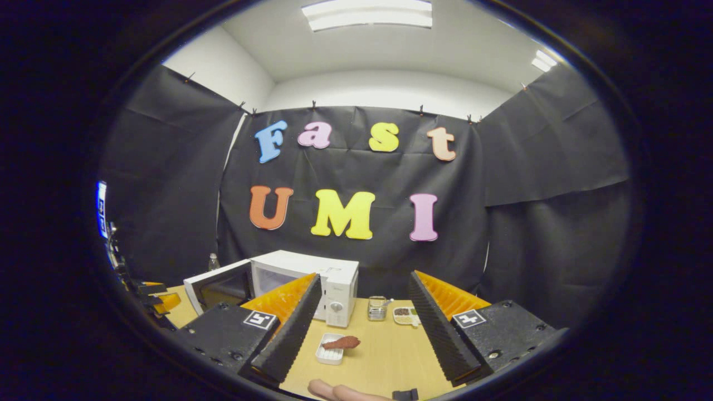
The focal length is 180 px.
(1) In the actual world, pixel (392, 159) is how far from pixel (453, 145)? (in inches)
Solution: 19.0in
(2) What distance is pixel (392, 159) from the camera at? (in inches)
Solution: 41.8in
(3) Need depth of pixel (395, 161) from the camera. (in inches)
Solution: 41.9in
